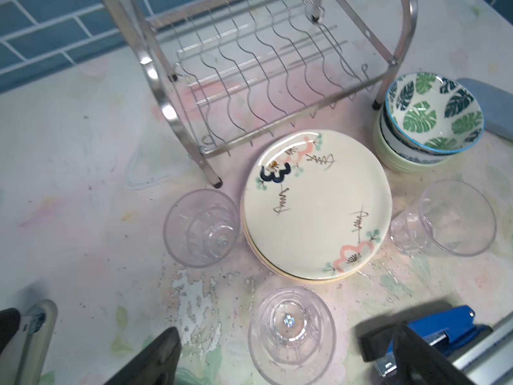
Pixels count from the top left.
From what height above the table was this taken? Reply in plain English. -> The camera is 321 mm above the table.
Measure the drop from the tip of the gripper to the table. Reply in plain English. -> The tool tip's height over the table is 216 mm.
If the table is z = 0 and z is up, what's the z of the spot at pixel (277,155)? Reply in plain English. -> Relative to the table, the height of the spot at pixel (277,155) is 38 mm.
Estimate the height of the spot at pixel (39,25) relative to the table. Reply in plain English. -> The spot at pixel (39,25) is 50 mm above the table.
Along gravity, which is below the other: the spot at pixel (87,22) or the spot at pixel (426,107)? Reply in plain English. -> The one that's lower is the spot at pixel (87,22).
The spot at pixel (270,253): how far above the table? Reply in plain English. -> The spot at pixel (270,253) is 32 mm above the table.
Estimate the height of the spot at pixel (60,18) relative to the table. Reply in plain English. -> Measured up from the table, the spot at pixel (60,18) is at 49 mm.
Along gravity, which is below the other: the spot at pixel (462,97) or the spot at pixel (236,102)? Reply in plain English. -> Of the spot at pixel (462,97) and the spot at pixel (236,102), the spot at pixel (236,102) is lower.
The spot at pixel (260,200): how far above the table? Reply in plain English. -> Measured up from the table, the spot at pixel (260,200) is at 28 mm.
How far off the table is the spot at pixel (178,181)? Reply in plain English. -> The spot at pixel (178,181) is 0 mm above the table.
